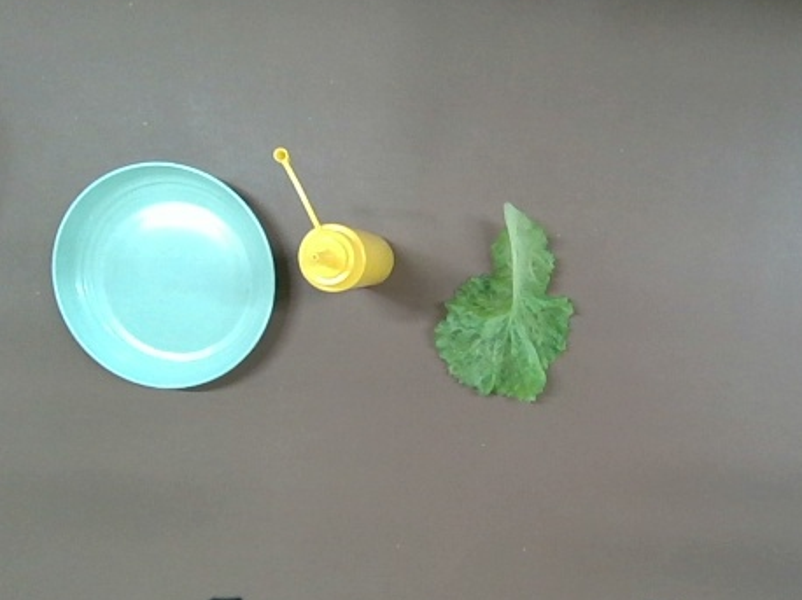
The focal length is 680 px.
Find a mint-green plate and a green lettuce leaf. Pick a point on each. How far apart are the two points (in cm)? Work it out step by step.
Mint-green plate: pixel (161, 263), depth: about 61.0 cm
Green lettuce leaf: pixel (503, 329), depth: about 60.6 cm
Offset across the image: about 31.5 cm
Depth offset = 61.0 - 60.6 = 0.4 cm
Straight-line distance = sqrt(offset across the image^2 + depth offset^2) = sqrt(31.5^2 + 0.4^2) = 31.5 cm
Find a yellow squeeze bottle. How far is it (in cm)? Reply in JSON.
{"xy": [340, 256], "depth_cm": 46.6}
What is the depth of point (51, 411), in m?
0.64
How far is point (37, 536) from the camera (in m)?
0.66
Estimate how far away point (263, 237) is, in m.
0.59
